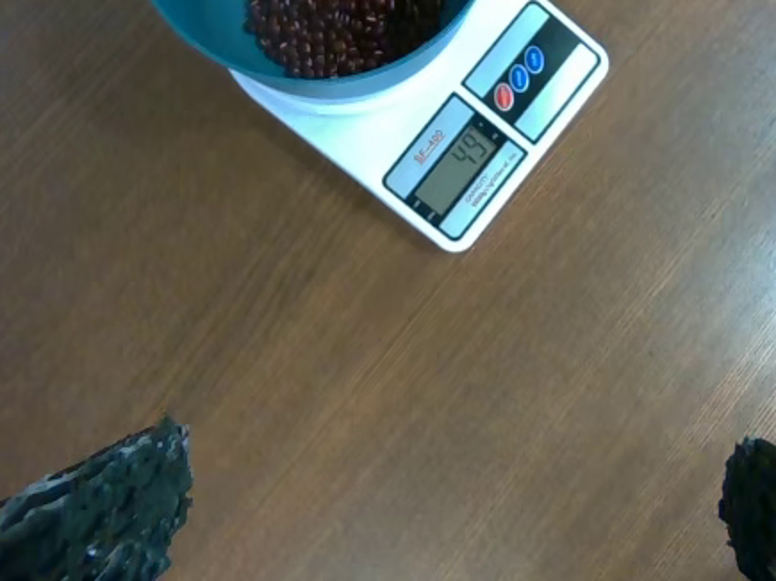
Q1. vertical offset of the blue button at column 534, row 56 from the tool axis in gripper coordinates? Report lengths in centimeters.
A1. Move 3.1 centimeters up.

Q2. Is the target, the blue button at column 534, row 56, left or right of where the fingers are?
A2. Easy: right.

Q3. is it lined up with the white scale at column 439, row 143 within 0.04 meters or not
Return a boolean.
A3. true

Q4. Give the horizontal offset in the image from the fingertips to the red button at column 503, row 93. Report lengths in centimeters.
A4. 2.2 centimeters to the right, approximately.

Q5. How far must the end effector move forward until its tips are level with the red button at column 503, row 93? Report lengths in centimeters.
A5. 27.3 centimeters or so.

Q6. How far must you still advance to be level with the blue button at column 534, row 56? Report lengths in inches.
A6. Roughly 11.2 inches.

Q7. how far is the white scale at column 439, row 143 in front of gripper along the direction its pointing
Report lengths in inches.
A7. Still 10.1 inches.

